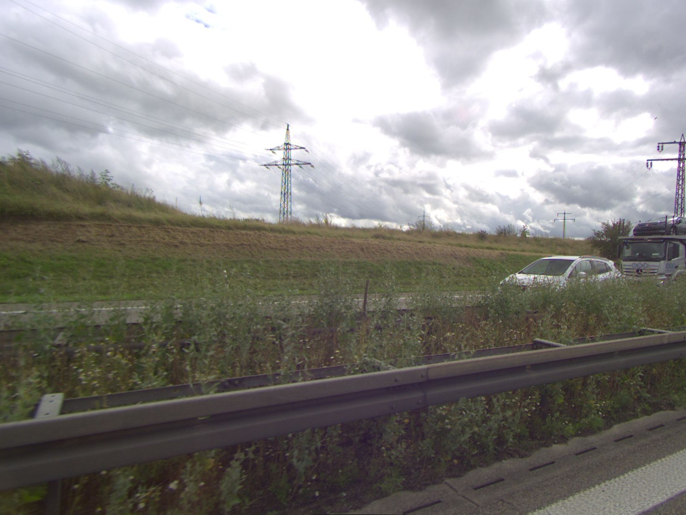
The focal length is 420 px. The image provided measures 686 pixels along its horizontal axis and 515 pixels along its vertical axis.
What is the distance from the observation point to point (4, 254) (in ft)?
51.7

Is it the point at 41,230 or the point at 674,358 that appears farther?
the point at 41,230

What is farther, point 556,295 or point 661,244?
point 661,244

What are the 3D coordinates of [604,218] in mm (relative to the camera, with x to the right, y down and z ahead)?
(23111, -3303, 36309)

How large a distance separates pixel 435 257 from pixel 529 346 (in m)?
21.6

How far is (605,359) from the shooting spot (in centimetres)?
401

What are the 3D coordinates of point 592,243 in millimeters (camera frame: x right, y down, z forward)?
(22717, -1164, 37349)

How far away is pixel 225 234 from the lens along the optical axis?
2079 centimetres

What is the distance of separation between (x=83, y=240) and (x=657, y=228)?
92.4ft

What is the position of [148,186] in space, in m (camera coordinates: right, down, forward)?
(-12.26, -4.34, 27.36)

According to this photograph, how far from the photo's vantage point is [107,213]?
63.4 feet

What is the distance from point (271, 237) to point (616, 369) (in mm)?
18652

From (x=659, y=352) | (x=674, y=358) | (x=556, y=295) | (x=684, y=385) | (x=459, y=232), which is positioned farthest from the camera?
(x=459, y=232)

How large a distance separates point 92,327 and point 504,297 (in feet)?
16.0

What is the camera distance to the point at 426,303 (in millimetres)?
5342

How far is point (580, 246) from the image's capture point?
4352 cm

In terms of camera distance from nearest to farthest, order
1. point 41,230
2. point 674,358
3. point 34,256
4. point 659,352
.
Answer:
point 659,352 < point 674,358 < point 34,256 < point 41,230

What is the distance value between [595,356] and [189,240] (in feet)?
59.9

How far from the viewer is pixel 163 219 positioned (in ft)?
66.9

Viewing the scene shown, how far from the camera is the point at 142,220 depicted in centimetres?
1977

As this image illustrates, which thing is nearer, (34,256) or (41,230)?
(34,256)

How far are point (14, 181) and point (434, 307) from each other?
23430 mm

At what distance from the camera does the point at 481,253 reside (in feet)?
90.6
